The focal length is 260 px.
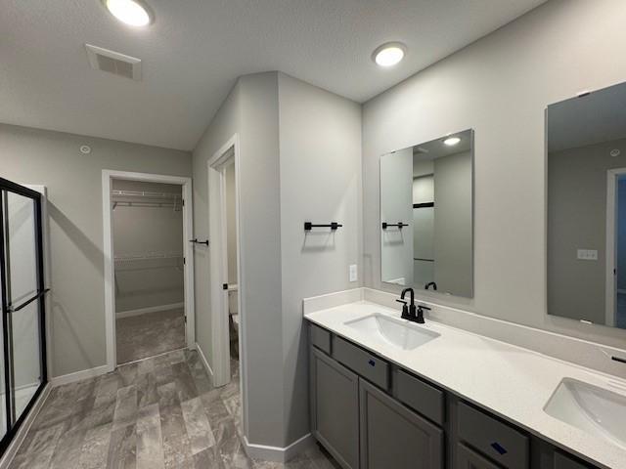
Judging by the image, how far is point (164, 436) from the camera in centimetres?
188

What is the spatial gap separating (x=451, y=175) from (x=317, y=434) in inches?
73.8

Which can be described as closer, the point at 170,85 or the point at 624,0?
the point at 624,0

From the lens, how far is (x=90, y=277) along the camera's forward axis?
270 centimetres

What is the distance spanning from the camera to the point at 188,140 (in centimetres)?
287

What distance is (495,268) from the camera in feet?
4.43

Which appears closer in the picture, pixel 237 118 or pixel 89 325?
pixel 237 118

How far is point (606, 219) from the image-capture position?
1.04 m

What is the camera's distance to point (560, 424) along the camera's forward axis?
0.76 metres

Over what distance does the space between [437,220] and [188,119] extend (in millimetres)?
2287

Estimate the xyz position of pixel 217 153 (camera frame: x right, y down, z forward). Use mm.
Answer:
(-816, -691, 2186)

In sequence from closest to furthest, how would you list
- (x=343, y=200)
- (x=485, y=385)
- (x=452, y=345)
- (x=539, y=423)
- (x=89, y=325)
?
(x=539, y=423) < (x=485, y=385) < (x=452, y=345) < (x=343, y=200) < (x=89, y=325)

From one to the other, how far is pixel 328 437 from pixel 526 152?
76.6 inches

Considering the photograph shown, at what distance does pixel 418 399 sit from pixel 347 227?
47.5 inches

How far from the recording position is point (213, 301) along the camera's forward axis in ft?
8.02

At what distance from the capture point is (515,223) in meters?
1.28

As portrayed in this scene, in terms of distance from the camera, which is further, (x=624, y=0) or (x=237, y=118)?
(x=237, y=118)

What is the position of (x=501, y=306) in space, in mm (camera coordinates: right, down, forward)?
(982, 375, 1332)

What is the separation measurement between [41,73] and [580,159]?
2.98m

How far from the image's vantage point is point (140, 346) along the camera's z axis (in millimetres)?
3371

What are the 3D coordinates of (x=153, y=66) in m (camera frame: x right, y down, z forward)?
(-0.99, -1.04, 1.58)

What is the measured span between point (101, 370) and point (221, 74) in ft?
10.5

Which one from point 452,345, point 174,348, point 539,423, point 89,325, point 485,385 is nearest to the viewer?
point 539,423
